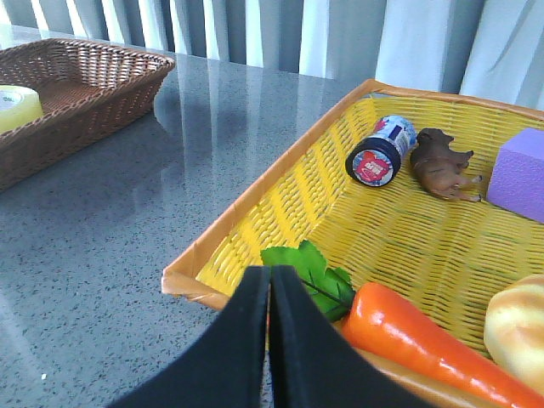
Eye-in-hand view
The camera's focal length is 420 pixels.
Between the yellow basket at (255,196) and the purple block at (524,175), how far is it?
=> 243 mm
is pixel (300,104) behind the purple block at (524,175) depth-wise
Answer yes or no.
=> yes
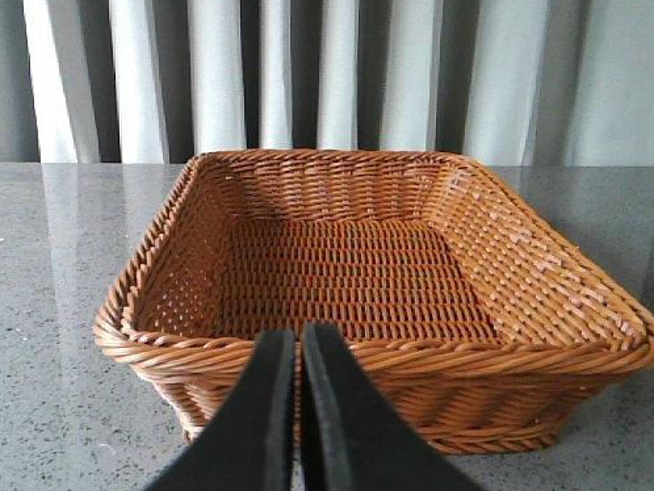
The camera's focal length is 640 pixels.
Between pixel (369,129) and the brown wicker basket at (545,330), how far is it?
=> 467 mm
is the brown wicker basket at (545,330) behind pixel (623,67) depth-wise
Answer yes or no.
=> no
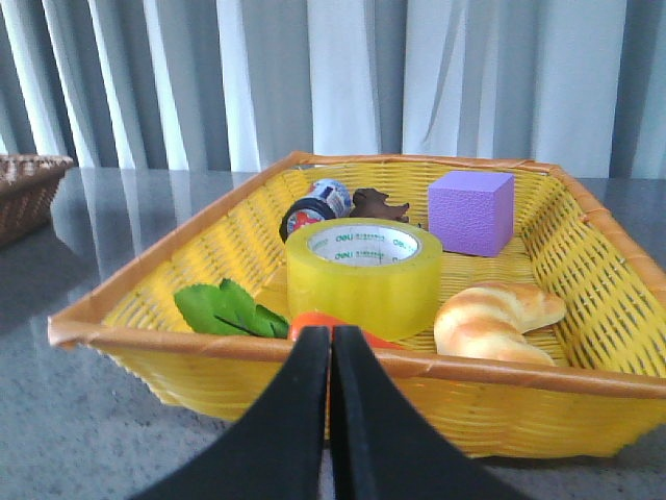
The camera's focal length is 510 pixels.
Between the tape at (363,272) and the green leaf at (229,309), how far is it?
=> 83 mm
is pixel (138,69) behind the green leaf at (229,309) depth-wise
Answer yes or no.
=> yes
